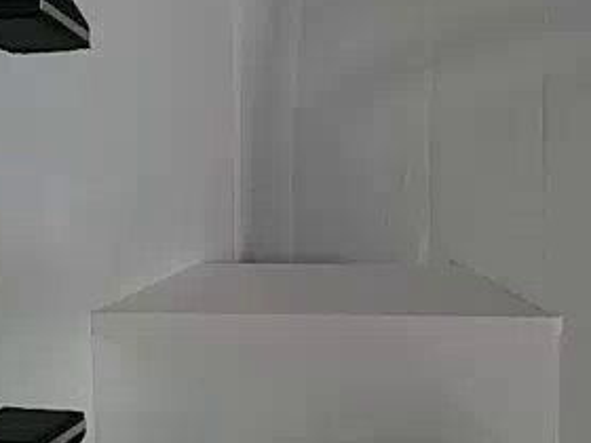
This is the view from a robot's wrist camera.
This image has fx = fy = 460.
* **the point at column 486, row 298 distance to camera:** 0.44 metres.
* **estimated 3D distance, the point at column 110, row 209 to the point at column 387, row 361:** 0.30 metres.
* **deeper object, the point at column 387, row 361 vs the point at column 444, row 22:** The point at column 444, row 22.
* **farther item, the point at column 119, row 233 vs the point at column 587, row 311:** The point at column 587, row 311.
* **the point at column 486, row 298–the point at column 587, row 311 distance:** 0.66 metres.
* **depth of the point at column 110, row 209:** 0.45 metres.
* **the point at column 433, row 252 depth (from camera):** 0.95 metres.
